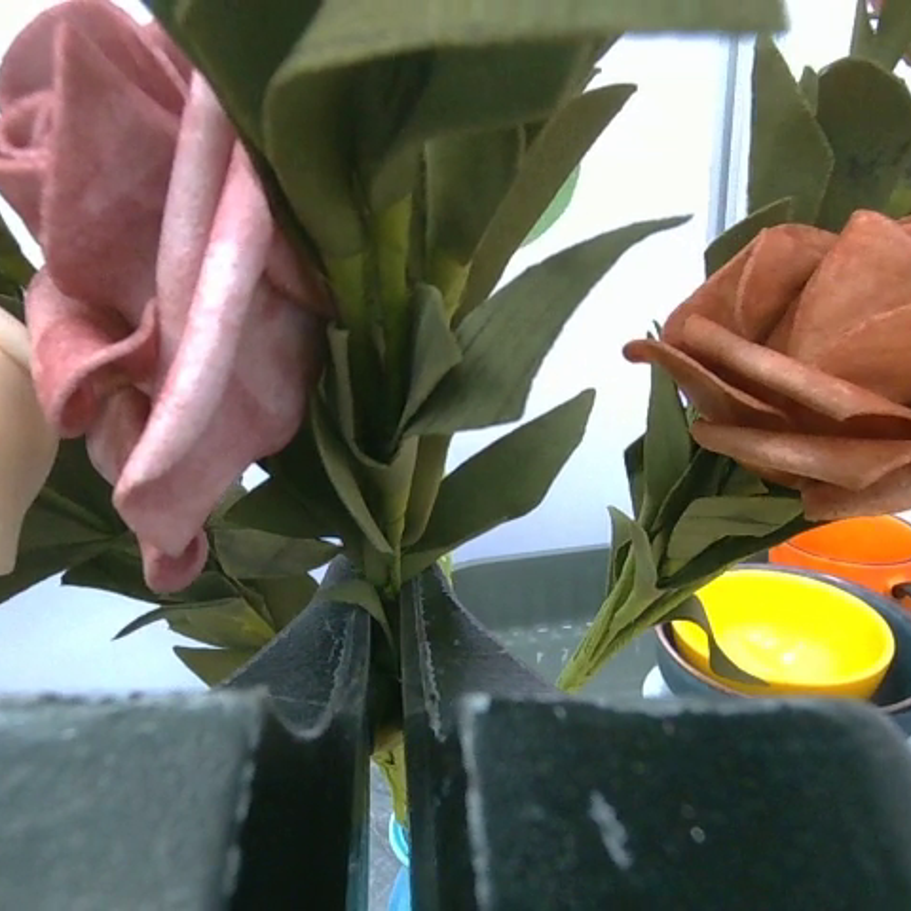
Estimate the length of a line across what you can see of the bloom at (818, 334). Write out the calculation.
True size ≈ 4.2 cm
Endpoints: (818, 228), (818, 519)
Apparent size = 519 - 228 = 291 px
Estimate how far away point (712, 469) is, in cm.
13.2
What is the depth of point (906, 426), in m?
0.091
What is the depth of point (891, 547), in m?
0.462
